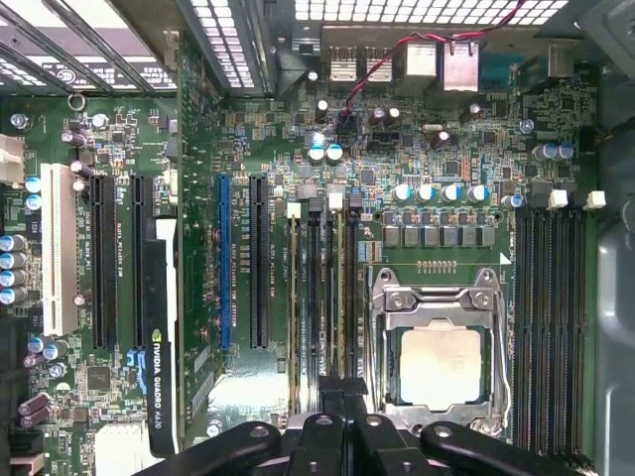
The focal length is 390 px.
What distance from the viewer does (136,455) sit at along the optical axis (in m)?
0.201

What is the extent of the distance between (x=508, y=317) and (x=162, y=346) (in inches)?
7.01

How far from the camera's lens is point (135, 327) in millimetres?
203

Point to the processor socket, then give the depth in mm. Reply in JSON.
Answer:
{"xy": [438, 362], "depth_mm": 207}

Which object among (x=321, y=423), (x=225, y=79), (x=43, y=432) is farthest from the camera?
(x=43, y=432)

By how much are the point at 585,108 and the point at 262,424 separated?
232 millimetres

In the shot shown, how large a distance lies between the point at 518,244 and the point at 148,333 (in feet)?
0.621

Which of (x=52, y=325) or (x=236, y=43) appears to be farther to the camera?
(x=52, y=325)

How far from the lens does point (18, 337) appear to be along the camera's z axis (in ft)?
0.648

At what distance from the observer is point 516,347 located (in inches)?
8.48

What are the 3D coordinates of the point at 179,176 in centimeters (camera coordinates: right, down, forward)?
(-4.8, -2.4, 13.7)

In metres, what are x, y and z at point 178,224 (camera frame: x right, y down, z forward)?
(-0.049, -0.007, 0.139)

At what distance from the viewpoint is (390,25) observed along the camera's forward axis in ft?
0.572

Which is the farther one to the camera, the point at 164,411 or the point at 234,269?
the point at 234,269

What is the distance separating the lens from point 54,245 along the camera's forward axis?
193 millimetres

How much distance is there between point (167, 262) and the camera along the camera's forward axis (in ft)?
0.459

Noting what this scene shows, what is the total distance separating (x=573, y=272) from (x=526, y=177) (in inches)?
2.28

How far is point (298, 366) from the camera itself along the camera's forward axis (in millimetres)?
210
